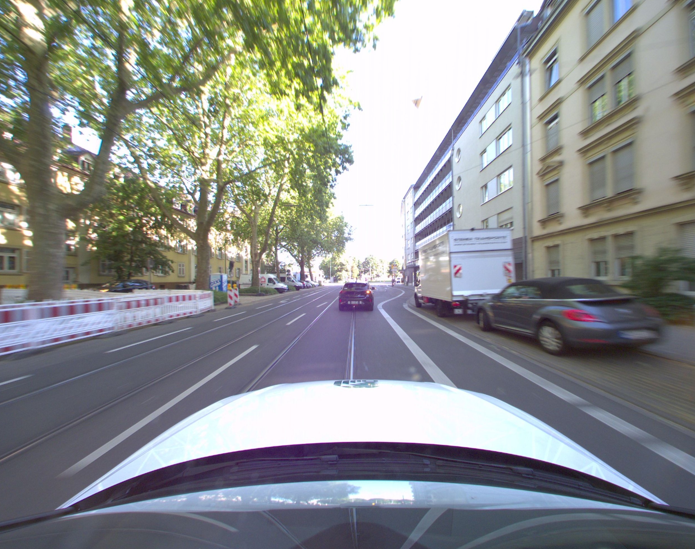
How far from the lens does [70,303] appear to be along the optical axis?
27.5 ft

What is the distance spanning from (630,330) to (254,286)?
29.6 metres

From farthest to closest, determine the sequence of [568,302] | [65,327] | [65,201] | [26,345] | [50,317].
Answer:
[65,201]
[65,327]
[50,317]
[26,345]
[568,302]

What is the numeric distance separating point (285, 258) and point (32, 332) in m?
61.0

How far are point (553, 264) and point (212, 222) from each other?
69.7 ft

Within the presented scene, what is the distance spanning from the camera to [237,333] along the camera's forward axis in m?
8.04

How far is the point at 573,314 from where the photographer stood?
4863mm

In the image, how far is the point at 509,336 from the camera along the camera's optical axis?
6.84 m

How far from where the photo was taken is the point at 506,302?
22.0 ft

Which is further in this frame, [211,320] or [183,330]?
[211,320]

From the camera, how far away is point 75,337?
7.25m

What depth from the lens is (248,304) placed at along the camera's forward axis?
18.7 metres

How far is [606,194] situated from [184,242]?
4088 cm

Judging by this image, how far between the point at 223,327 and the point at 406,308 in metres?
8.68

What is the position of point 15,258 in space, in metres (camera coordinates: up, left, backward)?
(1.04, 22.48, -18.78)

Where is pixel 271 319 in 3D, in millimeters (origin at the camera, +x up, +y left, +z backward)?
(-1757, 3010, -10832)

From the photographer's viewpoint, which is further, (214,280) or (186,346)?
(214,280)

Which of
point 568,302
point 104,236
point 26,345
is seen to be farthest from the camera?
point 104,236

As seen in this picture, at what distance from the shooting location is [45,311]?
657 centimetres

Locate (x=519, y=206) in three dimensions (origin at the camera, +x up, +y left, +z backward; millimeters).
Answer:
(4228, -10896, -17012)

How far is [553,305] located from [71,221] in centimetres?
1541

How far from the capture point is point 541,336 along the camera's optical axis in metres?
5.44

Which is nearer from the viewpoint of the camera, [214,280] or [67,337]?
[67,337]
